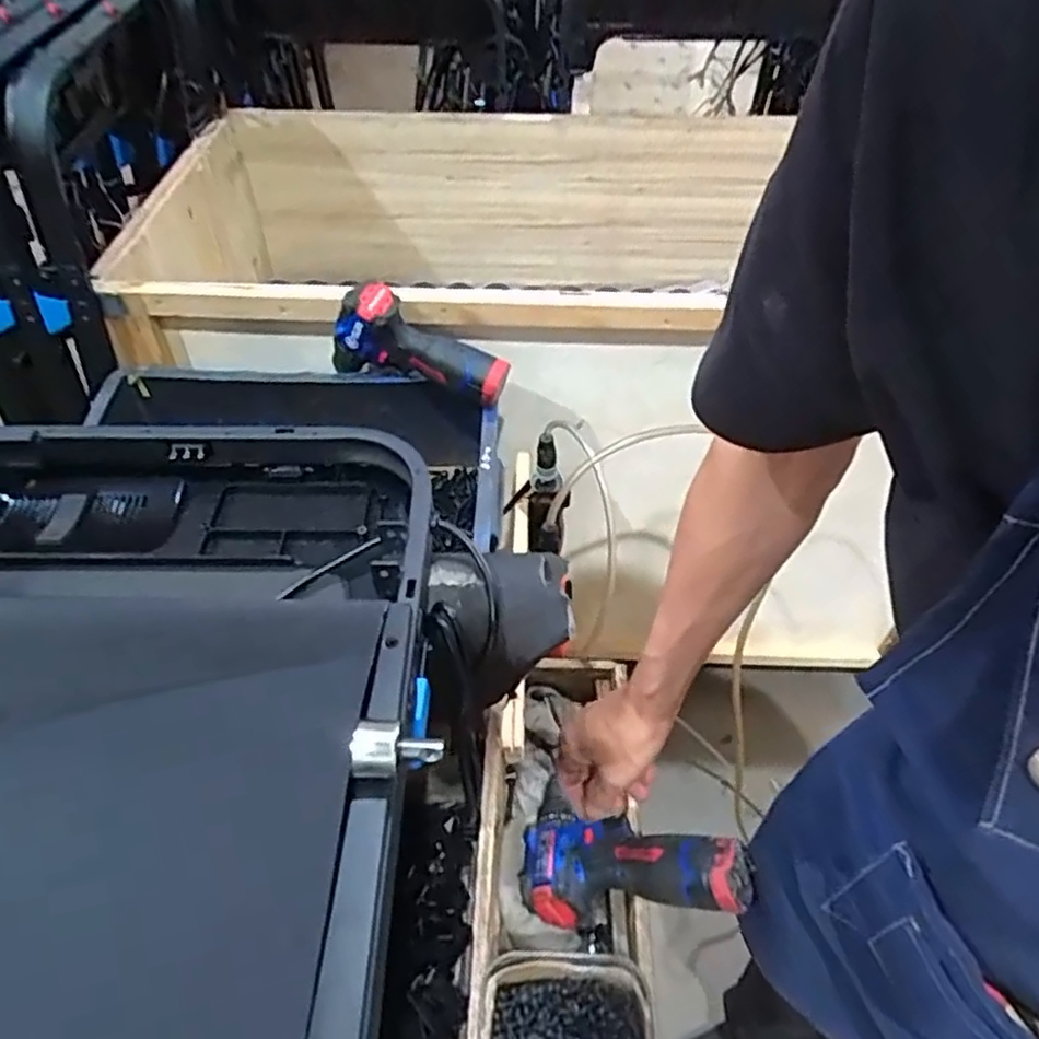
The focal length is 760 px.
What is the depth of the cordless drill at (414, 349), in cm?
89.8
